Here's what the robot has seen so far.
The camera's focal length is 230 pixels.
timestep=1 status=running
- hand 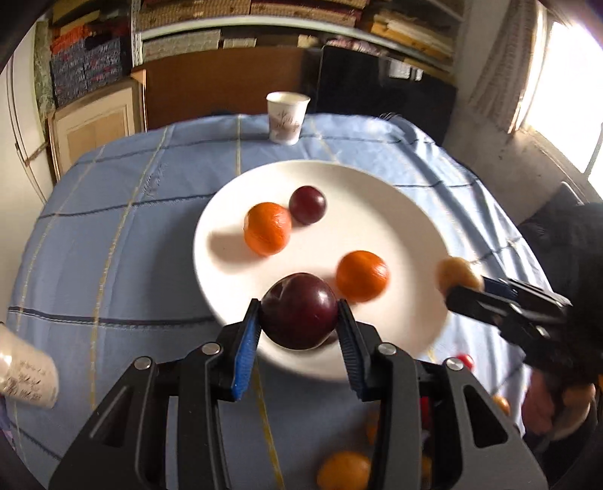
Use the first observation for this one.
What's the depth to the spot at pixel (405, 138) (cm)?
Roughly 48.1 centimeters.
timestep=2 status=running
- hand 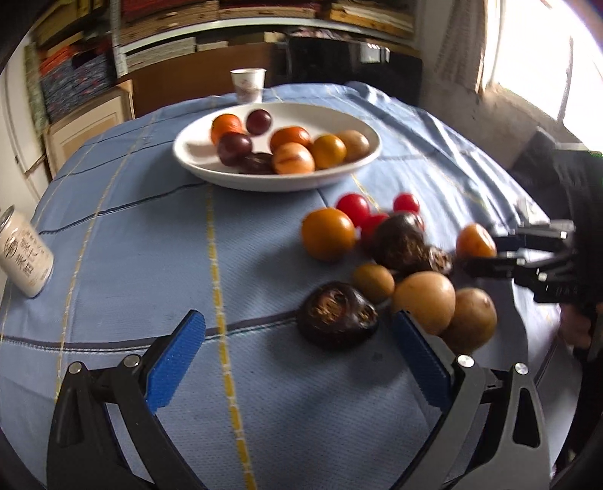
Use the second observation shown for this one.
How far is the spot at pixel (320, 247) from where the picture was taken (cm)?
Roughly 15.6 centimeters.
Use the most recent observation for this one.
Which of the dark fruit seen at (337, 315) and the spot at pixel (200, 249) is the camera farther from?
The spot at pixel (200, 249) is more distant.
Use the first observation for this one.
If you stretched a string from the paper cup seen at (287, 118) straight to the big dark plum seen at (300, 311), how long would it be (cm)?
Just about 34.1 centimeters.
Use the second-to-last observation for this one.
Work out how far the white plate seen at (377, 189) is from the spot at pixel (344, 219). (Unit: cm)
Close to 6.7 centimeters.
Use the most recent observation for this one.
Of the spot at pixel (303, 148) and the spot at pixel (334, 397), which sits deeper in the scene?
That would be the spot at pixel (303, 148).
